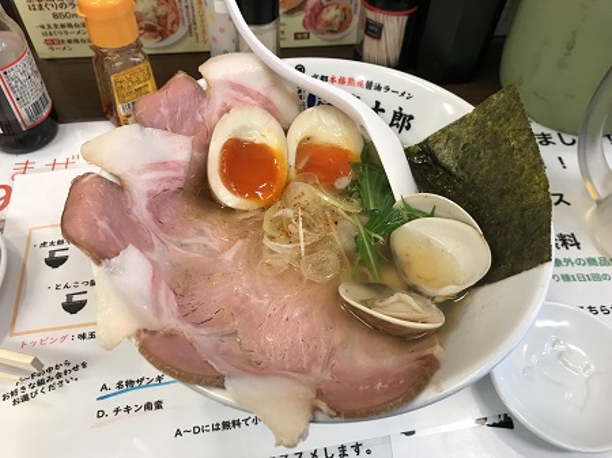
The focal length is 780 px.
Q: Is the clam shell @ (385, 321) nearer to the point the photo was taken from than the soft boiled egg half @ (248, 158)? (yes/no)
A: Yes.
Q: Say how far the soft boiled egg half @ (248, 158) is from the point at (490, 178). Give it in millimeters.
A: 126 millimeters.
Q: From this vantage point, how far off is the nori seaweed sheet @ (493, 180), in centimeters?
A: 38.1 centimeters.
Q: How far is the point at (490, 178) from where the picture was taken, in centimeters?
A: 38.3 centimeters.
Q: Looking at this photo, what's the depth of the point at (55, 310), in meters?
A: 0.392 meters.
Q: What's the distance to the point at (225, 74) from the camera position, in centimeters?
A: 41.2 centimeters.
